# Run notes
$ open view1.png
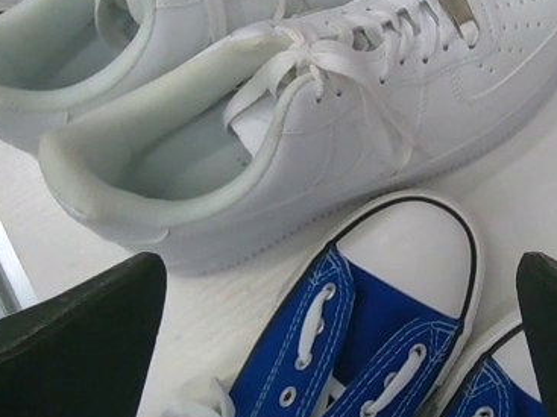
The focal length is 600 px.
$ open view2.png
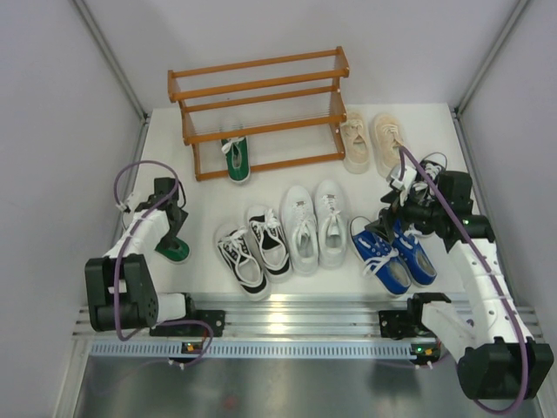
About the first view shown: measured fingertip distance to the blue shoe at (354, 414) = 130 millimetres
